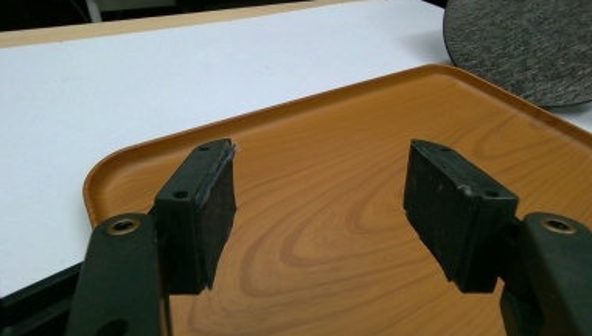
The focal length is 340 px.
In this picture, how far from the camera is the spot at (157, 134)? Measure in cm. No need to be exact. 26 centimeters.
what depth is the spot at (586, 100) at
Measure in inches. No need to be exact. 13 inches.
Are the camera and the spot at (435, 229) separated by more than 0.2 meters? No.
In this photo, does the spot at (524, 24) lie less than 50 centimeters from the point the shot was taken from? Yes.
